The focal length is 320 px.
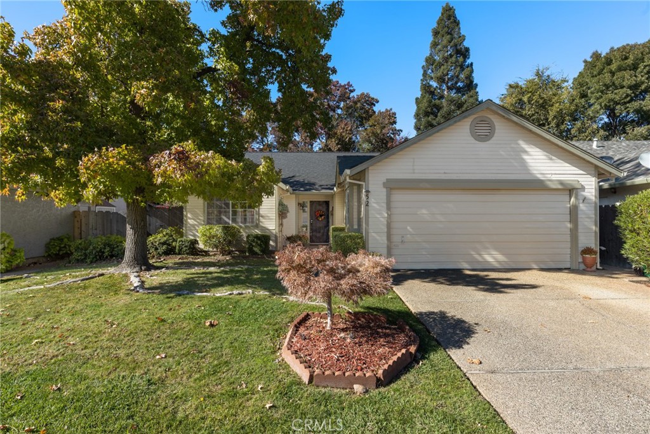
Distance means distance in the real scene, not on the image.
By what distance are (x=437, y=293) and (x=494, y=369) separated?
2.95m

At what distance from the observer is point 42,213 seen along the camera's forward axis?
34.7 ft

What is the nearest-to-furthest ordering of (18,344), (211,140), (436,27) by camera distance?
(18,344)
(211,140)
(436,27)

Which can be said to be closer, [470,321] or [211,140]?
[470,321]

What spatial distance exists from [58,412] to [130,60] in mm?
6539

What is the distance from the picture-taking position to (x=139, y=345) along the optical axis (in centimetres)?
397

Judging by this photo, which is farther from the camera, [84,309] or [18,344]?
[84,309]

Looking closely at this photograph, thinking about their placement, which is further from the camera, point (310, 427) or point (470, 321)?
point (470, 321)

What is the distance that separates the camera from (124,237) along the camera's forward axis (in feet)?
38.1

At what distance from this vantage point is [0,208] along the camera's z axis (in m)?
9.20

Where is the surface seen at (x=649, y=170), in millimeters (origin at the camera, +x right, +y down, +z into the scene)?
(9867, -1408, 9664)

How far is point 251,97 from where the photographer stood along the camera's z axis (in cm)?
889

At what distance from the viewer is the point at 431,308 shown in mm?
5488

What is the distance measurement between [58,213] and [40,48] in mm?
6777

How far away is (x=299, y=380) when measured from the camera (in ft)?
10.7

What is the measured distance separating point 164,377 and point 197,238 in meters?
9.86

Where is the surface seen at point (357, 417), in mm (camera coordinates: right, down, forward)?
(279, 1715, 2719)

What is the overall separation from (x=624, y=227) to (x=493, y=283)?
12.2 feet

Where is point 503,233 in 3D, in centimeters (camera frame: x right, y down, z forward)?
(519, 48, 923)

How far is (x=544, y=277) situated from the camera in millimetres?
8031

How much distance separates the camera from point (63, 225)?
11375mm

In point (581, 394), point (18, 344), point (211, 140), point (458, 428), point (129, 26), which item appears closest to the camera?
point (458, 428)

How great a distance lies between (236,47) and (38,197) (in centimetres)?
832
